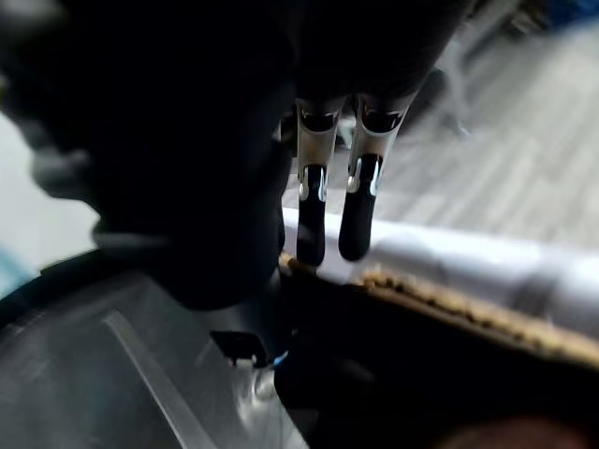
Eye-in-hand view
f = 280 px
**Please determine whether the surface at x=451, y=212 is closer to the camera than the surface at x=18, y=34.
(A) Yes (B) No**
B

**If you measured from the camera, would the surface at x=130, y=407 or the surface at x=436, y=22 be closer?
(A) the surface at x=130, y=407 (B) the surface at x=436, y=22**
B

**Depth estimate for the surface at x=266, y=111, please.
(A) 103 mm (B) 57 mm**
B

